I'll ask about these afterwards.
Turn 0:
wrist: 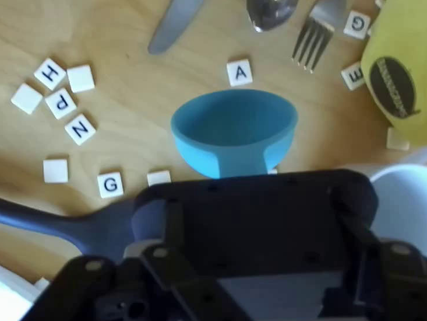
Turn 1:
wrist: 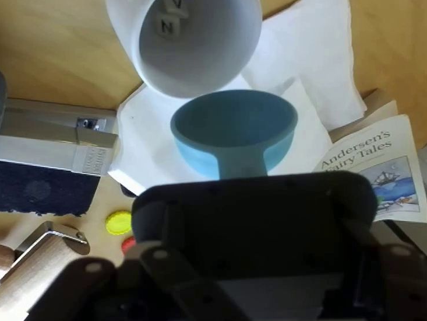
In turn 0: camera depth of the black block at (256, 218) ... 15.9 cm
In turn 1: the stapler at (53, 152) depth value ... 31.7 cm
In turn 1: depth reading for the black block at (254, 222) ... 14.6 cm
